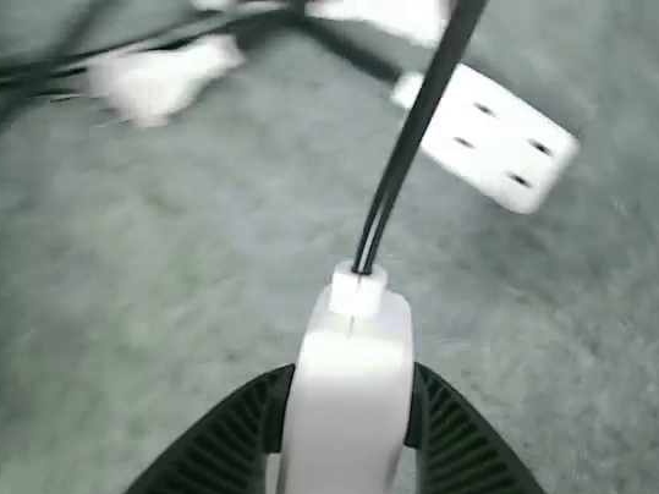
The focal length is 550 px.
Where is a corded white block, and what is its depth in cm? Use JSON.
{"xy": [345, 415], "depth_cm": 11.3}
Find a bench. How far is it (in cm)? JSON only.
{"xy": [608, 366], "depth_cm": 22.4}
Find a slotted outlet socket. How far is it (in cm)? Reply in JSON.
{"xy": [492, 136], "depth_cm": 19.4}
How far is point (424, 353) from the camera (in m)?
0.220
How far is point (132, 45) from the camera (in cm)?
18.2
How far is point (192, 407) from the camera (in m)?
0.224
